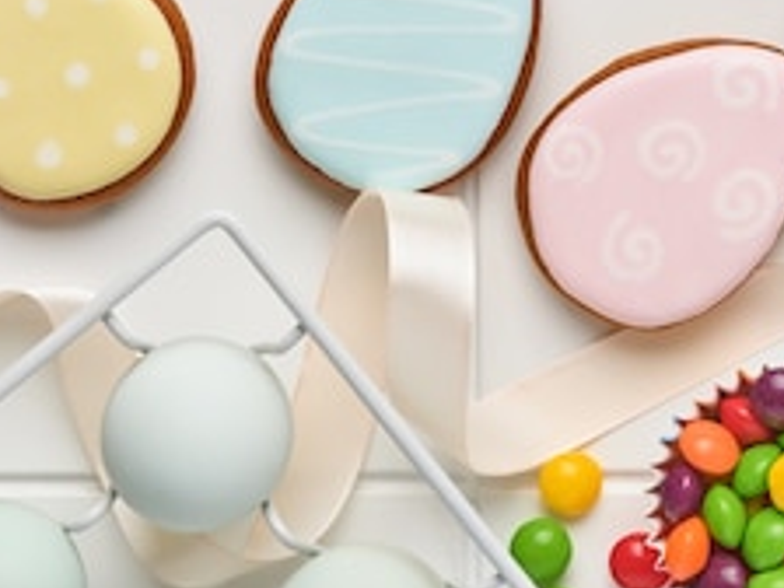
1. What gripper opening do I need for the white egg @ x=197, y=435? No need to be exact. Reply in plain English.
Looks like 4 cm.
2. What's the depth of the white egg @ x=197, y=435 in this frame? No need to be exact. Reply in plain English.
Roughly 73 cm from the viewpoint.
